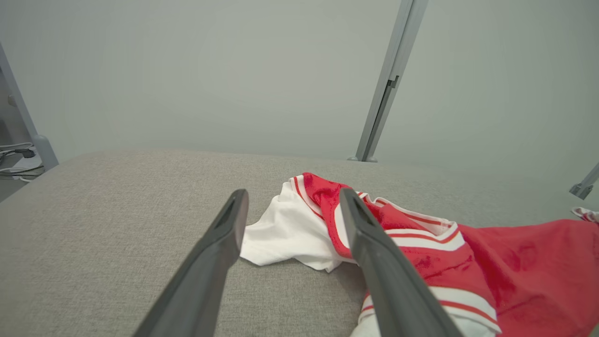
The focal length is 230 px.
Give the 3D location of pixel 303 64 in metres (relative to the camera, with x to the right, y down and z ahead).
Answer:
(0.013, -0.305, 0.610)

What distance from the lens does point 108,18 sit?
0.511 metres

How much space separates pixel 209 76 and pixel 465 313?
67.8 centimetres

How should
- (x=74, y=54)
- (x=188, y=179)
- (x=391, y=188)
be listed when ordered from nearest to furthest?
(x=188, y=179), (x=391, y=188), (x=74, y=54)

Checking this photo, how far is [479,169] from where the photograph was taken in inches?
33.36

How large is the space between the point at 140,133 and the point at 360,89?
65.6 cm

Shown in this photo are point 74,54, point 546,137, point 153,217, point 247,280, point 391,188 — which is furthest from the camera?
point 546,137

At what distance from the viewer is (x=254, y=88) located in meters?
0.633

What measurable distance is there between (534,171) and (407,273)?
1210 millimetres

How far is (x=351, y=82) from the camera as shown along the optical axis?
0.645 m

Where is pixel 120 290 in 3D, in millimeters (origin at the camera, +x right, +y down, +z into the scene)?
(-149, 94, 187)

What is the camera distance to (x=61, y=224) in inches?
9.34

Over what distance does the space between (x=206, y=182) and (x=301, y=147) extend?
448mm

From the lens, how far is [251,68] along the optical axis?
603 millimetres

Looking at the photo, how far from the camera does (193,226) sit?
9.98 inches

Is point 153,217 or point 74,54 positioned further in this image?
point 74,54

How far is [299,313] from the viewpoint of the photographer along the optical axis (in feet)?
0.621

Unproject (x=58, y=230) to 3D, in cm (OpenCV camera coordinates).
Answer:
(-25.2, 5.4, 23.0)

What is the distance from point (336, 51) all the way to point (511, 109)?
2.039 ft

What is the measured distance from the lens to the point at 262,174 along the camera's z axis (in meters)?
0.368

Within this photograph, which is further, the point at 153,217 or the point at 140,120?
the point at 140,120

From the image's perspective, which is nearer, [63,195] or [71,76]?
[63,195]

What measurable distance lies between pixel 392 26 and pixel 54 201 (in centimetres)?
74.9
